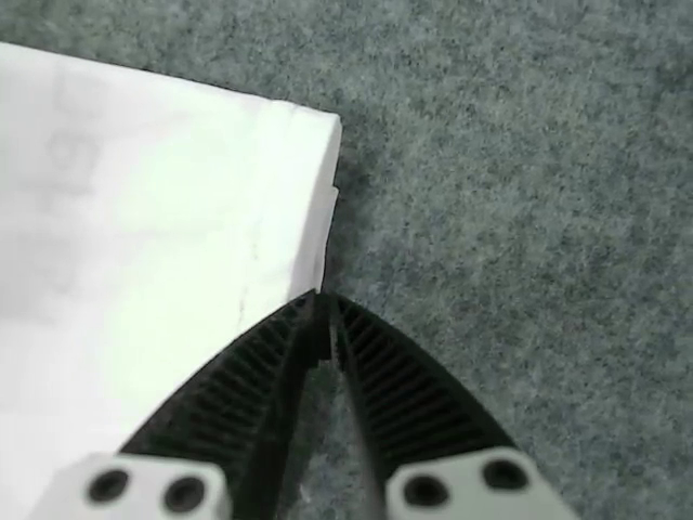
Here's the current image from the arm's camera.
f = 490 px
distance from camera to the spot at [225, 377]?
Around 98 millimeters.
Say which is more distant from the camera: the white shirt seen at [142, 217] or the spot at [232, 407].
The white shirt seen at [142, 217].
What's the distance between the spot at [232, 407] and the white shirt seen at [142, 217]?
Around 70 millimeters.
please estimate depth for the spot at [404, 60]
Around 150 millimeters.
The spot at [670, 325] — depth?
Around 160 millimeters.
